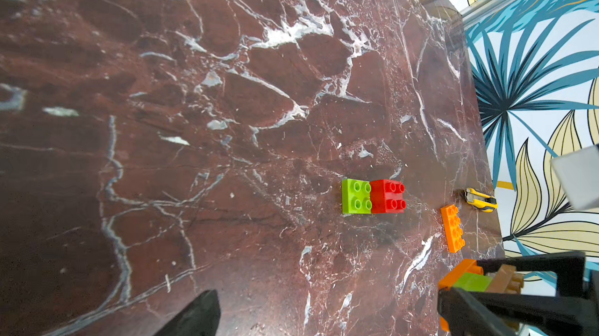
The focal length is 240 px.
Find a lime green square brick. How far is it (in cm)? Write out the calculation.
Pixel: (357, 203)
Edges: (356, 180), (356, 213)
Span in the image = 213 - 180 = 33 px
True span: about 3.1 cm
Distance = focal length * true span / span in the image = 240 * 3.1 / 33 = 22.5 cm
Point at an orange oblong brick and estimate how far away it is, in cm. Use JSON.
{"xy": [450, 211], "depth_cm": 36.3}
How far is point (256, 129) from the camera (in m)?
0.186
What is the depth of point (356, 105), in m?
0.275
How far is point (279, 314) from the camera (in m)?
0.173
